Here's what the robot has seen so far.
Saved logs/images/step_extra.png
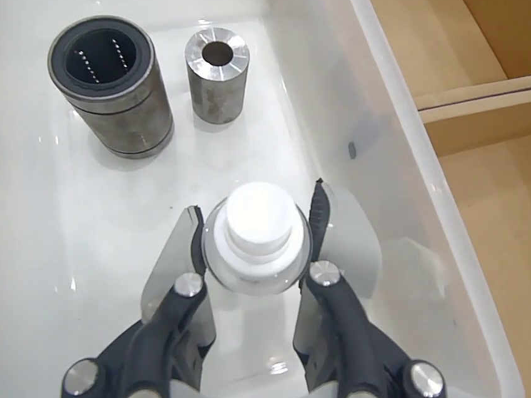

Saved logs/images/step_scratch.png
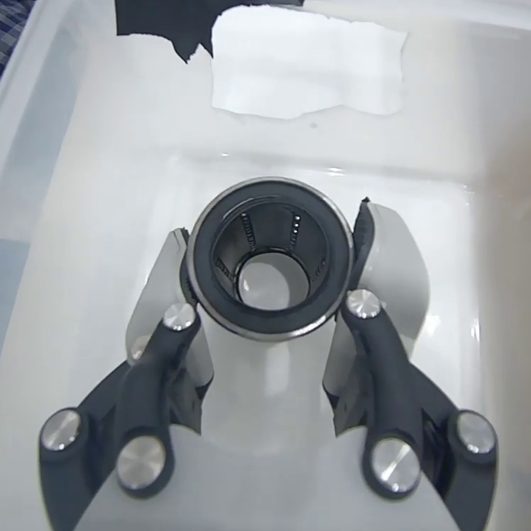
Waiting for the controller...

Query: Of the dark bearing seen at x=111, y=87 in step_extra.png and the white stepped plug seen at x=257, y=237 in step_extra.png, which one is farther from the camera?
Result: the dark bearing
